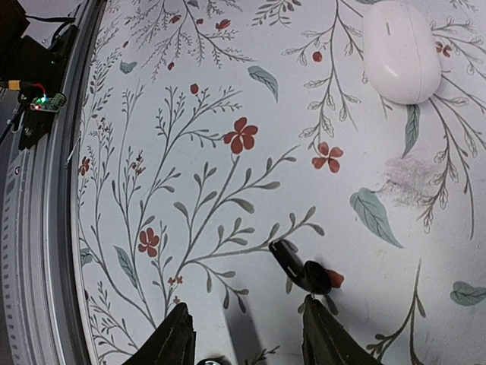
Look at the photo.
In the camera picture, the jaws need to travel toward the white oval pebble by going up.
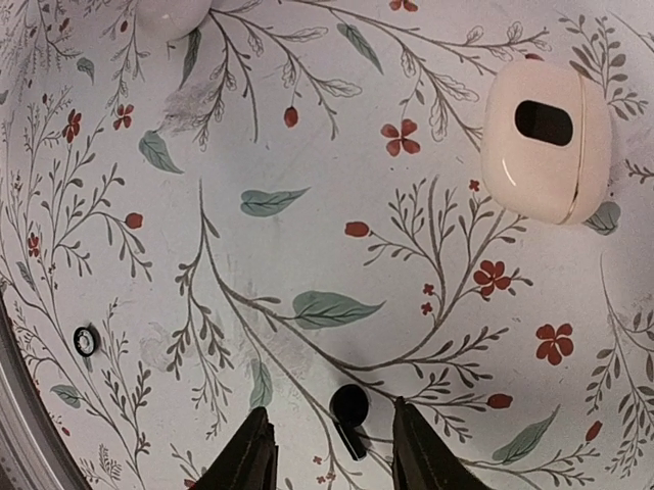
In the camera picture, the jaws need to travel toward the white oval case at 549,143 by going up.
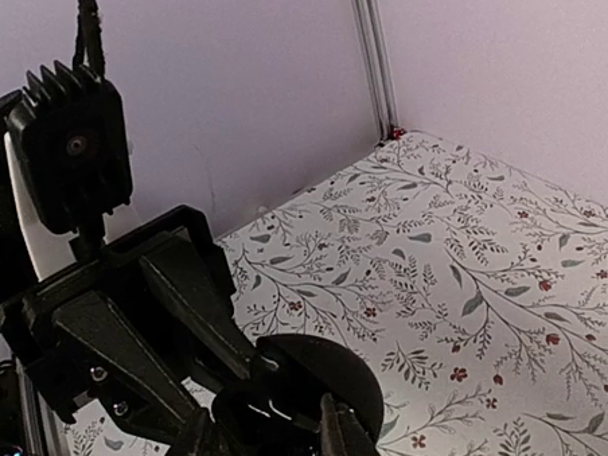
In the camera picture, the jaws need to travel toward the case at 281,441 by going down.
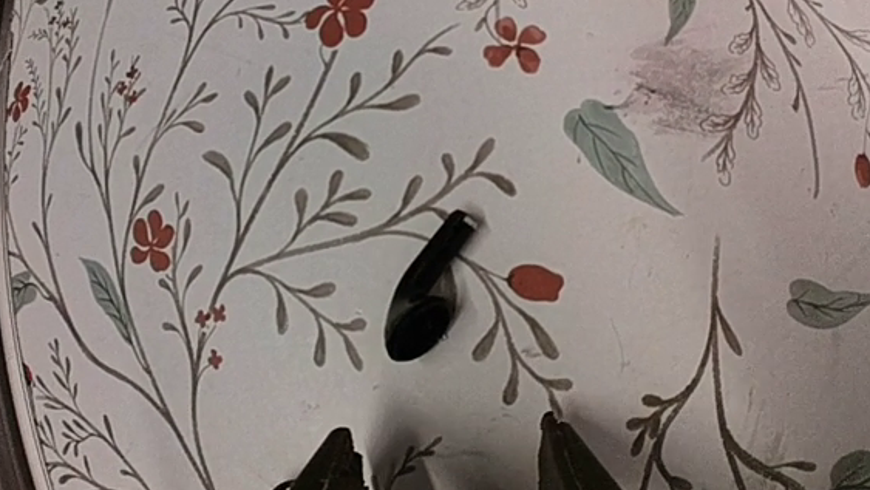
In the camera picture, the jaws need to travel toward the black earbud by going up.
